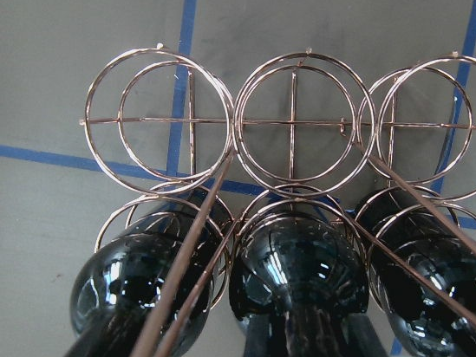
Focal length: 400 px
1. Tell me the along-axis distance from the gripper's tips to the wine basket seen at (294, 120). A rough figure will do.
20 centimeters more.
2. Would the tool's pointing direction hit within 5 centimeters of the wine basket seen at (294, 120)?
no
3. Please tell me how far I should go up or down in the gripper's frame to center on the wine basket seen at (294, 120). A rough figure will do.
Shift 10 centimeters up.
